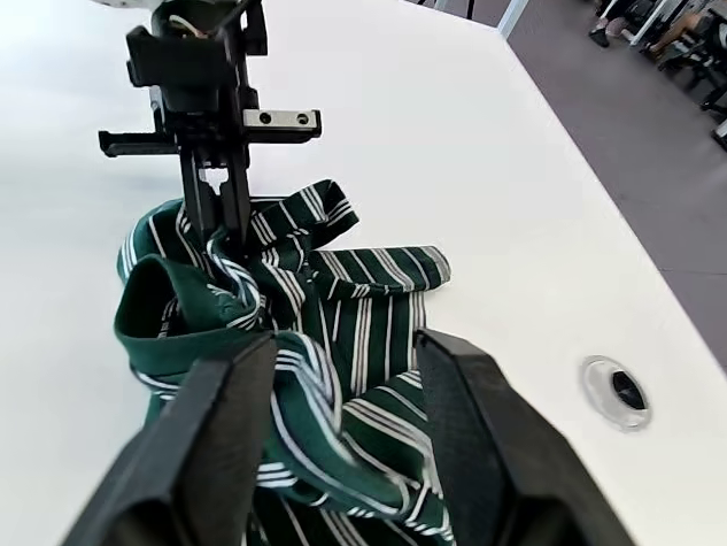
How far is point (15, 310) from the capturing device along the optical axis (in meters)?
0.189

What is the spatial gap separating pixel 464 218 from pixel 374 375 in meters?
0.194

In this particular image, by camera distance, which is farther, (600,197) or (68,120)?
(600,197)

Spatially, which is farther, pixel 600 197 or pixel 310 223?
pixel 600 197

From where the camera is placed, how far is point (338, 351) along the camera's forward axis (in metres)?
0.220

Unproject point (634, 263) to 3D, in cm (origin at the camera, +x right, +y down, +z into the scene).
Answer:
(28.2, -0.9, 36.8)

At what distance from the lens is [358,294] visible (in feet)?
0.791

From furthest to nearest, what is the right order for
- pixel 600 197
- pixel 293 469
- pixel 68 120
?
pixel 600 197
pixel 68 120
pixel 293 469

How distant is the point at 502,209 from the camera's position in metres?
0.362

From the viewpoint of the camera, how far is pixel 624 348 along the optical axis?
0.983 ft

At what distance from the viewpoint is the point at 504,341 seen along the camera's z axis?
275 millimetres

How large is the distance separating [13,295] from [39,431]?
0.083 m

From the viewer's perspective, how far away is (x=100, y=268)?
21.5 cm

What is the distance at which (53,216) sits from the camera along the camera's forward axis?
0.747 feet

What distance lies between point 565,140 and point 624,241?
17.2 centimetres

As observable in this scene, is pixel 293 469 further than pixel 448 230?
No

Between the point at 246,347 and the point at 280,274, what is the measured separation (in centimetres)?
13.0

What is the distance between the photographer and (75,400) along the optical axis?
0.172m

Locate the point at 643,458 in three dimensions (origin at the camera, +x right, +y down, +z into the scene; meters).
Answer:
(0.205, 0.135, 0.246)

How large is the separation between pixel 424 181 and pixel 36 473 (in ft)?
1.159

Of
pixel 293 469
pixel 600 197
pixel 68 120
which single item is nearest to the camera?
pixel 293 469

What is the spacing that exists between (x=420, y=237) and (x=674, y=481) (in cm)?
26.3

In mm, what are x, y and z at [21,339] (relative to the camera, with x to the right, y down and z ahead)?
(-184, 36, 182)
